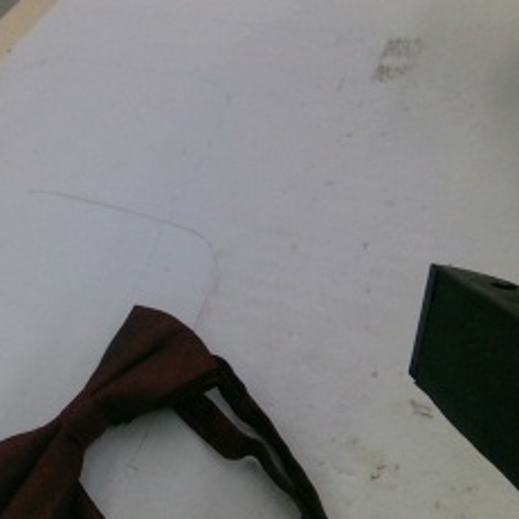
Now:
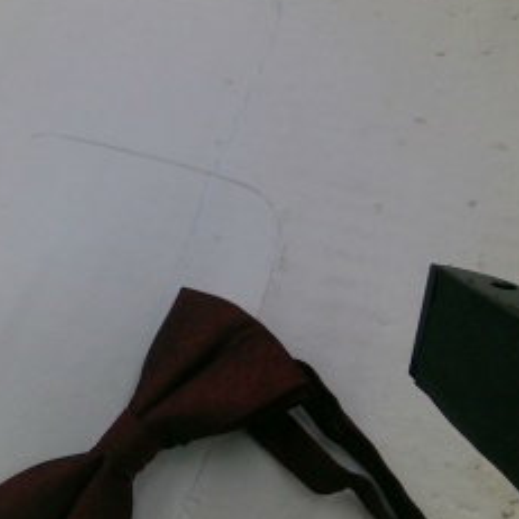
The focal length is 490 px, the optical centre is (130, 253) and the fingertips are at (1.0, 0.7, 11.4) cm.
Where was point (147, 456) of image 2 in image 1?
[96, 429]
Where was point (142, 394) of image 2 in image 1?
[95, 378]
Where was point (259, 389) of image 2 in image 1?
[181, 373]
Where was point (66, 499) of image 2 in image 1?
[30, 457]
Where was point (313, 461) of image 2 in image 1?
[225, 433]
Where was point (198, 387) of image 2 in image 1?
[138, 372]
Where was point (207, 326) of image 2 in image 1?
[150, 331]
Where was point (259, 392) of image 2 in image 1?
[181, 374]
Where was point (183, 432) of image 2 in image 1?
[125, 411]
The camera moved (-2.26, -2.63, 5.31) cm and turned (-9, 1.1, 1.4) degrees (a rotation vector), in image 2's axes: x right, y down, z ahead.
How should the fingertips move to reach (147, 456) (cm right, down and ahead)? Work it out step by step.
Match in image 1: (96, 429)
Lens distortion: small
Without the rotation = (96, 429) rotated by (9, -1.1, -1.4) degrees = (91, 347)
Shift in y = 347 − 456 = -109 px
Pixels from centre = 347 − 253 = 94 px
Depth = (focal length × move down − pixels from centre × move ahead) / shift = (490 × (-2.63) − 94 × 5.31) / (-109) = (-1288.7 − 499.14) / (-109) = -1787.84 / (-109) = 16.4 cm
Right of the camera = (x − centre x) × depth / focal length = (147 − 130) × 16.4 / 490 = 0.6 cm
Down from the camera = (y − centre y) × depth / focal length = (456 − 253) × 16.4 / 490 = 6.8 cm
From the fingertips = (right, down, depth) − fingertips = (0.6, 6.8, 16.4) − (1.0, 0.7, 11.4) = (-0.4, 6.1, 5.0) cm
Would closing now pinch that exact spot? no
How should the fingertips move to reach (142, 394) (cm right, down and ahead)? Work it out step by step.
Match in image 1: (95, 378)
Lens distortion: small
Without the rotation = (95, 378) rotated by (9, -1.1, -1.4) degrees = (89, 300)
Shift in y = 300 − 394 = -94 px
Pixels from centre = 300 − 253 = 47 px
Depth = (focal length × move down − pixels from centre × move ahead) / shift = (490 × (-2.63) − 47 × 5.31) / (-94) = (-1288.7 − 249.57) / (-94) = -1538.27 / (-94) = 16.4 cm
Right of the camera = (x − centre x) × depth / focal length = (142 − 130) × 16.4 / 490 = 0.4 cm
Down from the camera = (y − centre y) × depth / focal length = (394 − 253) × 16.4 / 490 = 4.7 cm
From the fingertips = (right, down, depth) − fingertips = (0.4, 4.7, 16.4) − (1.0, 0.7, 11.4) = (-0.6, 4.0, 5.0) cm
Would closing now pinch that exact spot? no
